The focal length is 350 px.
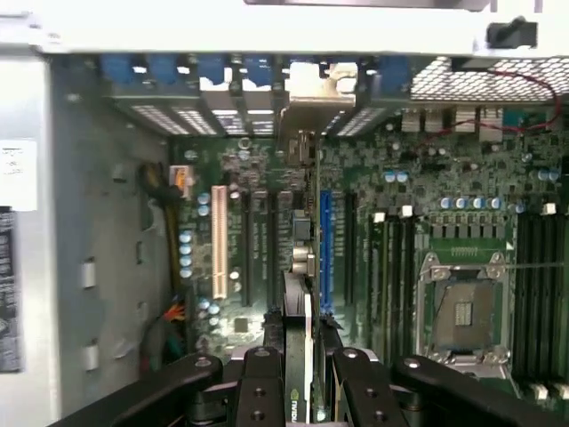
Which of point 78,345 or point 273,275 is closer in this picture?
point 78,345

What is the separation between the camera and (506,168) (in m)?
0.28

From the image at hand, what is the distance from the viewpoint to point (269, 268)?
279 millimetres

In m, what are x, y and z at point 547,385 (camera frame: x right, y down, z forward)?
(0.215, 0.137, 0.282)

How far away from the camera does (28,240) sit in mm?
130

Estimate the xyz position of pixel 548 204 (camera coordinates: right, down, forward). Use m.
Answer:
(0.205, -0.010, 0.268)

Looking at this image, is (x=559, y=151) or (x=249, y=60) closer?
(x=249, y=60)

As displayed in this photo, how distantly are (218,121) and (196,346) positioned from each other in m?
0.17

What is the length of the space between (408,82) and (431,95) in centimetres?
7.6

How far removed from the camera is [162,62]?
150 mm

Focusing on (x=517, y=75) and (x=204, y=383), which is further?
(x=517, y=75)

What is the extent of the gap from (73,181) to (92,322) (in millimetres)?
66

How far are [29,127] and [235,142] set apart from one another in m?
0.16

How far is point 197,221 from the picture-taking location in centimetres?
27.4

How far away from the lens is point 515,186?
0.926 feet

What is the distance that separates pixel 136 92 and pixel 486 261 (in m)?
0.28

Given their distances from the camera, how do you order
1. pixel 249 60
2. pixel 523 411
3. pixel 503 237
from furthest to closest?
pixel 503 237 → pixel 249 60 → pixel 523 411

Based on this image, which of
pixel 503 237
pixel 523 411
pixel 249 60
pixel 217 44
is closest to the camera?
pixel 523 411

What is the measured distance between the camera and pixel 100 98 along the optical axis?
0.16 meters

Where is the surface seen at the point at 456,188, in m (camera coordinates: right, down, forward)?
(0.139, -0.024, 0.281)

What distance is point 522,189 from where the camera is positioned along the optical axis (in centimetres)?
28.3

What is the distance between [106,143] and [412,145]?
217 mm

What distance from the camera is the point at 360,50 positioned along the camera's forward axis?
12.6 cm
